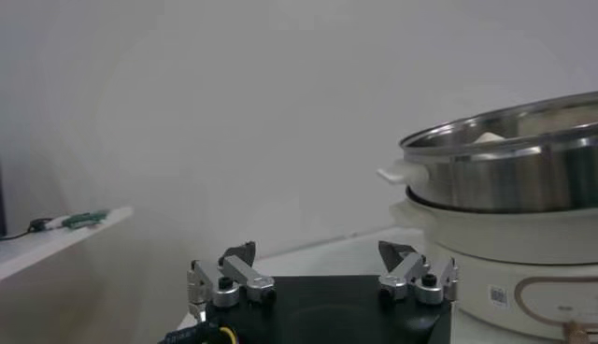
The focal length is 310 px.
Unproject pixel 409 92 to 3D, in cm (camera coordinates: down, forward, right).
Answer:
(-17.9, 66.2, 23.3)

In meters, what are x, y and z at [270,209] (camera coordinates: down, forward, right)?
(0.080, 0.708, -0.072)

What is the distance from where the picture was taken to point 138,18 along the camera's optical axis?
0.643m

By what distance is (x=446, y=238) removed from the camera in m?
0.359

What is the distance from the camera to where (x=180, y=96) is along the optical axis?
0.669 m

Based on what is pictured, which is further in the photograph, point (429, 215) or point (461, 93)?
point (461, 93)

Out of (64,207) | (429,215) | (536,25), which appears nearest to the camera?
(429,215)

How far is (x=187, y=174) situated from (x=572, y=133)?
2.166 ft

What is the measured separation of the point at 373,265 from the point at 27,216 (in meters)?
0.805

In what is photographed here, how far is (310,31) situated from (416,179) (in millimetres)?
430

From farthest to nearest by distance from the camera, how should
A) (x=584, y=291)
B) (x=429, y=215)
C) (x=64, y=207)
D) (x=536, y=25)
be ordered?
(x=64, y=207), (x=536, y=25), (x=429, y=215), (x=584, y=291)

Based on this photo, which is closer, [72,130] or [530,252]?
[530,252]

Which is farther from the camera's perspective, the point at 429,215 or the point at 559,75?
the point at 559,75

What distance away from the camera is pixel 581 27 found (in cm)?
63.0

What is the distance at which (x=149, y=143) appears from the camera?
68.7cm

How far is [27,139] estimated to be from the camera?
2.269ft

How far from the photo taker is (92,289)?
75.6 cm

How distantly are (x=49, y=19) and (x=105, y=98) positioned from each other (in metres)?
0.192

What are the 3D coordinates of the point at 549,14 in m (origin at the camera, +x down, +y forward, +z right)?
(-0.334, 0.634, 0.516)

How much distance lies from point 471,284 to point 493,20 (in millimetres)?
575

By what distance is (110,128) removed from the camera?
2.242ft

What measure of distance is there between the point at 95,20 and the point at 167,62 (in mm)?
172

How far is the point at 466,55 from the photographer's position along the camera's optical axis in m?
0.648
